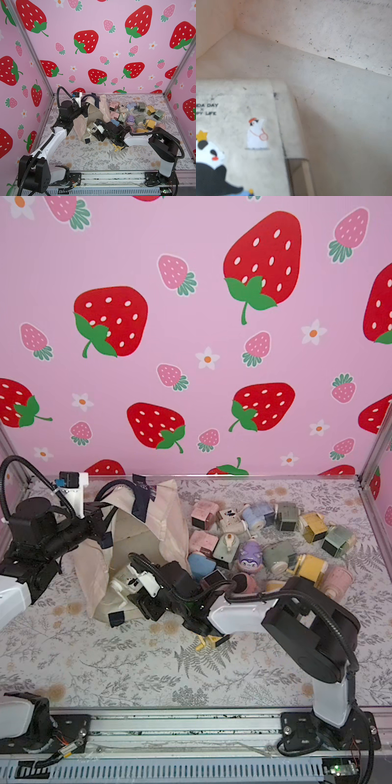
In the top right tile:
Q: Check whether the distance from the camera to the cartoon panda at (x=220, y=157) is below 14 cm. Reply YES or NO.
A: YES
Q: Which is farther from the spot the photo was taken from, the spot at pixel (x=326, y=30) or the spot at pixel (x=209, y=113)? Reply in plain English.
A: My answer is the spot at pixel (x=326, y=30).
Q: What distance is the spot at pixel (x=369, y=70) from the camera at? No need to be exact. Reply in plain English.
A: Its depth is about 25 cm.
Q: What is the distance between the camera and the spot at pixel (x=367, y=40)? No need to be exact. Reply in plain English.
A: Approximately 24 cm.
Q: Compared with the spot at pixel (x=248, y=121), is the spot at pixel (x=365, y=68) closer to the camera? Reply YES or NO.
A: NO
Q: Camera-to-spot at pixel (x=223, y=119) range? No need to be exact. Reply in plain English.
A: I'd estimate 8 cm.
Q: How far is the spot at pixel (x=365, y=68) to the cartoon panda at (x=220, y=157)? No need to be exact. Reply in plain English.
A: Around 22 cm.
